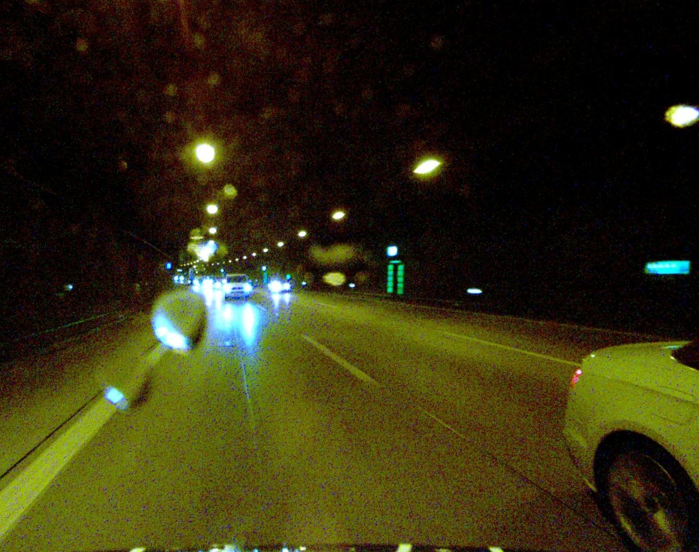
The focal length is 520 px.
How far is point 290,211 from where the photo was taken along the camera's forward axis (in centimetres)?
2659

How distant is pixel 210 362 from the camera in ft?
33.1

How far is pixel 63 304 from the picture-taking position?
14.9 m

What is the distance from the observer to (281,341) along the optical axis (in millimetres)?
13391

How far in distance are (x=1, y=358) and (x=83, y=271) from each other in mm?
8079

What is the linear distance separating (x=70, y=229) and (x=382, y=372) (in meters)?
12.2

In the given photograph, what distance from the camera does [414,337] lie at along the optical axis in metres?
13.7

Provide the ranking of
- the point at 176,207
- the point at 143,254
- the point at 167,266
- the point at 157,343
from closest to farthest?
1. the point at 157,343
2. the point at 176,207
3. the point at 143,254
4. the point at 167,266

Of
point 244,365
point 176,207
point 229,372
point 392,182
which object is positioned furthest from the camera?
point 176,207

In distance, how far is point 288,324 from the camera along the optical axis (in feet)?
57.8

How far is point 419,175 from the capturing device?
59.8 feet

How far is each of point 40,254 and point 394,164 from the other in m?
10.8

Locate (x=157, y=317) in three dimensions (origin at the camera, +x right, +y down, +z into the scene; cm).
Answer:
(-872, 188, 2236)

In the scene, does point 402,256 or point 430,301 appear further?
point 402,256

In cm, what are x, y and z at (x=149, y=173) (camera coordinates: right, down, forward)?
(-642, -335, 1582)

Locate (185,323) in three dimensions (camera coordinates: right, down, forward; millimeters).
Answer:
(-6305, 1806, 19098)

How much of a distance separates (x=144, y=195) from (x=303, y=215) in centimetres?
1019

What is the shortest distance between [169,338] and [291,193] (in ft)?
29.2

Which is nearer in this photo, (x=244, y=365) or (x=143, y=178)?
(x=244, y=365)

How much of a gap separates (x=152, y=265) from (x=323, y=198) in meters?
19.8

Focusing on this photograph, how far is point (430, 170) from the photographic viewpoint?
649 inches

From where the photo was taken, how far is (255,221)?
103 feet

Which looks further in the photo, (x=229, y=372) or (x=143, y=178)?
(x=143, y=178)
